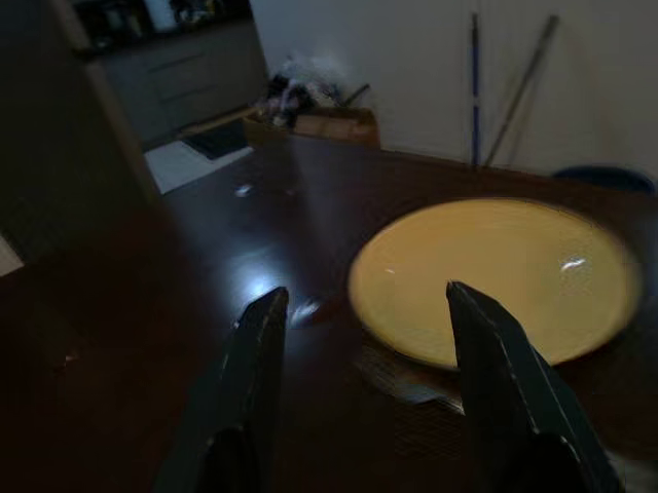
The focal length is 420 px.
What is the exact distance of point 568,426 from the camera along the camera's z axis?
0.215 ft

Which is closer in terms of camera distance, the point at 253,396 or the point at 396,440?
the point at 253,396

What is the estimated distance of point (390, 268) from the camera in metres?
0.358

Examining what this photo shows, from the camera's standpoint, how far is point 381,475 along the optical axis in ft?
0.738

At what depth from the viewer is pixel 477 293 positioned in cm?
9.9

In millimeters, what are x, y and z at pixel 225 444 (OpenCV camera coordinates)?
(-17, 31, 66)

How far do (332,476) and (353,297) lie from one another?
0.445ft

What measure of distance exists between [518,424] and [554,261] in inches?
11.12

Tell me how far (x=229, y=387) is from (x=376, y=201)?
41.7 cm

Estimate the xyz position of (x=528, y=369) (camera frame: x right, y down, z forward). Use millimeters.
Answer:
(35, 22, 74)

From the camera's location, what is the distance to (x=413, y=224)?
0.400 meters

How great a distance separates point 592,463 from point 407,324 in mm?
239

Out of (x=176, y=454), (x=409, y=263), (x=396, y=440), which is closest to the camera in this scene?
(x=176, y=454)

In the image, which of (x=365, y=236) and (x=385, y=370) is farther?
(x=365, y=236)

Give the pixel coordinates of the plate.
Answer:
(494,278)

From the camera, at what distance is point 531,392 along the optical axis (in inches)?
2.74

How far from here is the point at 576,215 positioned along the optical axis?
0.354 meters

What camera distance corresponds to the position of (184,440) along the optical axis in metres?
0.065
